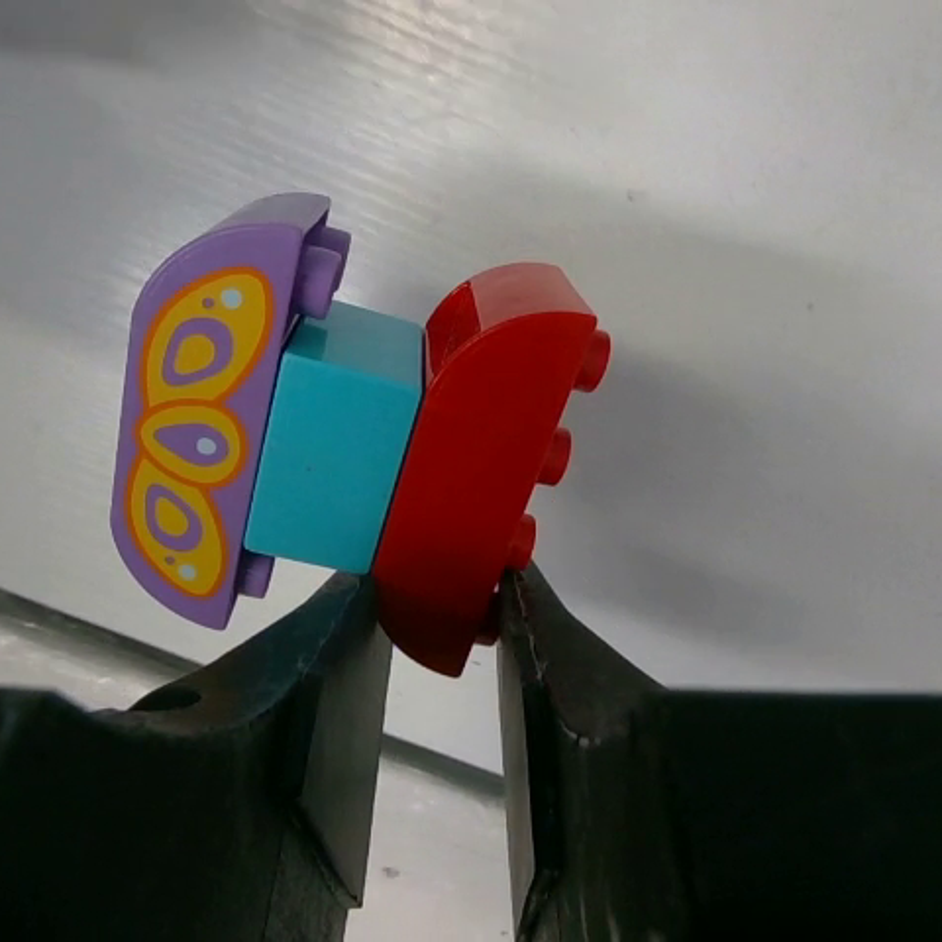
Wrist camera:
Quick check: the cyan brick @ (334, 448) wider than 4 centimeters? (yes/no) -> No
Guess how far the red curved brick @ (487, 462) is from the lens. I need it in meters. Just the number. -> 0.113
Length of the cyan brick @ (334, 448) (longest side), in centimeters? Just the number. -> 4.0
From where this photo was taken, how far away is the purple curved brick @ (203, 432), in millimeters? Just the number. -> 109
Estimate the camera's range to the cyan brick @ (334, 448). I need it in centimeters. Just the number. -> 11.1
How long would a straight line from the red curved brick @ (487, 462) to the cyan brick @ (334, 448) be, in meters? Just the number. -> 0.022
